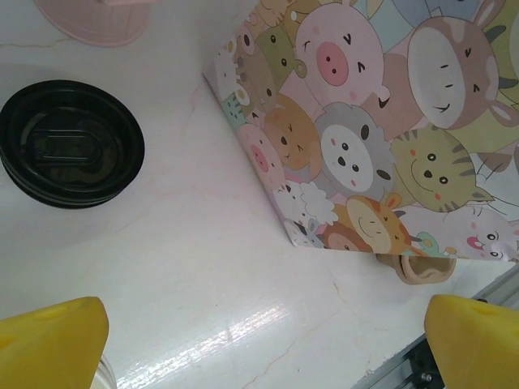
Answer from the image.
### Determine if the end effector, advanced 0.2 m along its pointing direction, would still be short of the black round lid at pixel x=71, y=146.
no

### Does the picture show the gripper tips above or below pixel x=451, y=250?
below

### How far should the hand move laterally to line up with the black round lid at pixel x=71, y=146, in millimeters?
left: 140 mm

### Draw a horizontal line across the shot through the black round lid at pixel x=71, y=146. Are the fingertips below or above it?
below

